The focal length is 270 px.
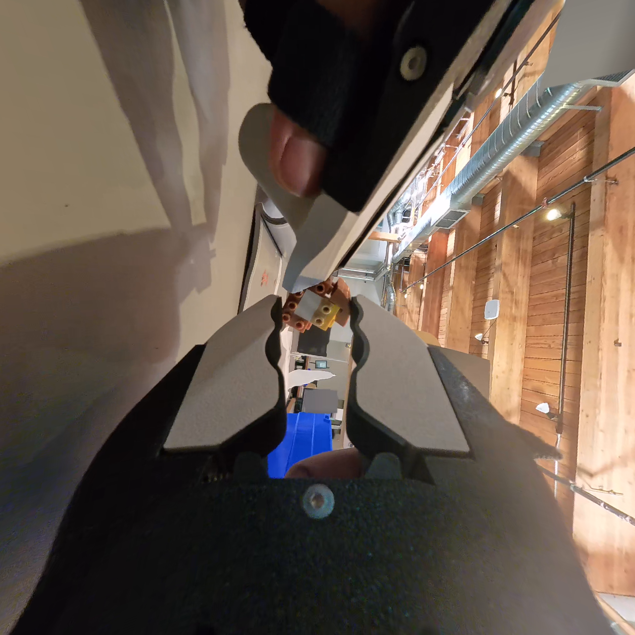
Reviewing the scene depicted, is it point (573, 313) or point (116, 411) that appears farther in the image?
point (573, 313)

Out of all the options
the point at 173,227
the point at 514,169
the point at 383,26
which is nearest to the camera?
the point at 383,26

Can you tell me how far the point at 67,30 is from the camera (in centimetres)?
6.1

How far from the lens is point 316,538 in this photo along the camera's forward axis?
4.5 centimetres

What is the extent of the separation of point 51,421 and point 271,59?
0.407 feet

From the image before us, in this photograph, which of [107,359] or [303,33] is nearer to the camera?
[303,33]

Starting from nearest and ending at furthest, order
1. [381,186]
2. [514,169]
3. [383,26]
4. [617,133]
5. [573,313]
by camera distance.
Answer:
[383,26]
[381,186]
[617,133]
[573,313]
[514,169]

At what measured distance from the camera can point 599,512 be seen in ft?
6.606

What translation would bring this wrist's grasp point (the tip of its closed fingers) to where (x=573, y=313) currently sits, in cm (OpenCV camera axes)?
(264.2, -3.3, 260.0)

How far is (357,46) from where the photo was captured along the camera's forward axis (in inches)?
2.50

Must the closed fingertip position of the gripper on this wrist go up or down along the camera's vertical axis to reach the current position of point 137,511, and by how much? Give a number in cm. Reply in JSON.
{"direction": "down", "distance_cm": 4.7}

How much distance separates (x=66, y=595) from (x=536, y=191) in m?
4.810

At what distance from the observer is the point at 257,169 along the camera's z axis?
103 mm

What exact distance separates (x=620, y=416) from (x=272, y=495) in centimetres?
316.9

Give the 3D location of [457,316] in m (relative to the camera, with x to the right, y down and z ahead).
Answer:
(2.368, -0.020, 4.493)

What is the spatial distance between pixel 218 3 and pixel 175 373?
0.544 feet

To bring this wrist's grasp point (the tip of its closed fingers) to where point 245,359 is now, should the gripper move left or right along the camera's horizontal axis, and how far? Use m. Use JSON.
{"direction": "left", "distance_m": 0.023}

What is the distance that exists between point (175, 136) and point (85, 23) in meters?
0.039

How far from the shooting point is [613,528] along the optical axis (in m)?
1.992

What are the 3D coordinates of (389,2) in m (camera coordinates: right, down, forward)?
(0.016, -0.072, 0.060)

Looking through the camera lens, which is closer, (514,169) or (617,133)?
(617,133)

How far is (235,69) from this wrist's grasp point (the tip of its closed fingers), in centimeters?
13.7

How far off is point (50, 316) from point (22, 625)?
58 mm

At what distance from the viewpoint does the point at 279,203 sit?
0.105 meters

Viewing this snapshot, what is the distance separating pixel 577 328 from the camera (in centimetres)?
268.9

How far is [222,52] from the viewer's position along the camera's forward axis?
0.132m

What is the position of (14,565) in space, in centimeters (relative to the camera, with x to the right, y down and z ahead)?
(-7.5, 6.1, 6.6)
